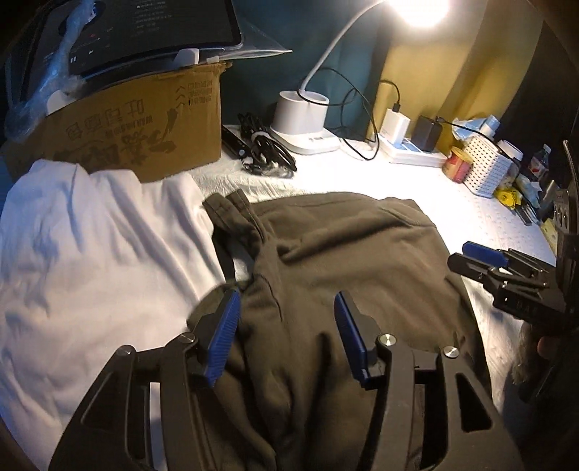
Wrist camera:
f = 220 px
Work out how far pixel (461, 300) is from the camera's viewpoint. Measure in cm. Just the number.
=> 16.7
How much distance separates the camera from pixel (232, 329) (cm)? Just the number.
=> 9.8
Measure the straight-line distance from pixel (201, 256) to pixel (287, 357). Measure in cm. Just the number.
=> 9.3
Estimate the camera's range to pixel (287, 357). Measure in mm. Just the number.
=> 110
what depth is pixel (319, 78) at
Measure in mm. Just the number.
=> 289
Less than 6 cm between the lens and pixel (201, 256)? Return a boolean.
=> false
